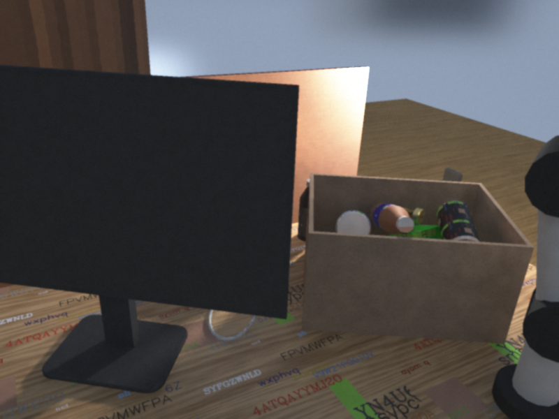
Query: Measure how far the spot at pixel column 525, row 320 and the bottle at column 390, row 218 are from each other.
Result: 325 millimeters
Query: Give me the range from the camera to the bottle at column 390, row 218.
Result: 968 millimeters
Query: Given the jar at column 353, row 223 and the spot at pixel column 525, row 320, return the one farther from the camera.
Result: the jar at column 353, row 223
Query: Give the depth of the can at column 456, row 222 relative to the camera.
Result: 943 millimeters
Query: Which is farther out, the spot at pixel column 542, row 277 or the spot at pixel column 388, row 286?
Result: the spot at pixel column 388, row 286
